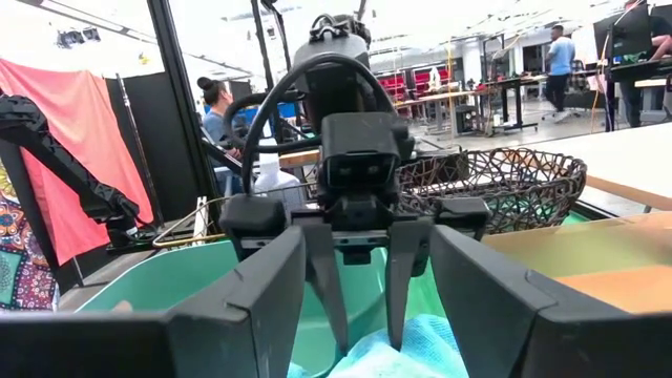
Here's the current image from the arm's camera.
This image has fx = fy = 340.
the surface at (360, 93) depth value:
0.25 m
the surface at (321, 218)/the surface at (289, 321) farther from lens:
The surface at (321, 218)
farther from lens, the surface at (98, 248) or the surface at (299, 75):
The surface at (98, 248)
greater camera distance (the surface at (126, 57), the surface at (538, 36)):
The surface at (538, 36)
